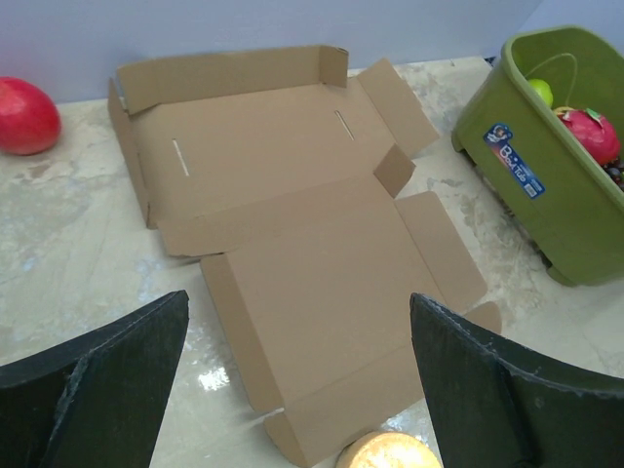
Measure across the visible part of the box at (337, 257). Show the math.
Actual size ≈ 51.0 cm
Edges: (220, 53), (418, 398)
Size in pixels = √((418 - 220)² + (398 - 53)²) = 398 px
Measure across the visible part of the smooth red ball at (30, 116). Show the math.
Actual size ≈ 7.4 cm
Edges: (30, 84), (30, 154)
Size in pixels = 154 - 84 = 70 px
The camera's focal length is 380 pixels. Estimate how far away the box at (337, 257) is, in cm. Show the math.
Depth = focal length · actual size / size in pixels = 380 · 51.0 / 398 = 48.7 cm
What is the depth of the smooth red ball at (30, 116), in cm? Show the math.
Depth = focal length · actual size / size in pixels = 380 · 7.4 / 70 = 40.2 cm
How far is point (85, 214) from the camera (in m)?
0.421
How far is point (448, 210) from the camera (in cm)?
58.2
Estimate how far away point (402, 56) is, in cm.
69.5
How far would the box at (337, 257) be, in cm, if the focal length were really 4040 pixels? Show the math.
Depth = focal length · actual size / size in pixels = 4040 · 51.0 / 398 = 517.7 cm
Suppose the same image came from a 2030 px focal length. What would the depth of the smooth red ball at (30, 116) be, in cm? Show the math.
Depth = focal length · actual size / size in pixels = 2030 · 7.4 / 70 = 214.6 cm
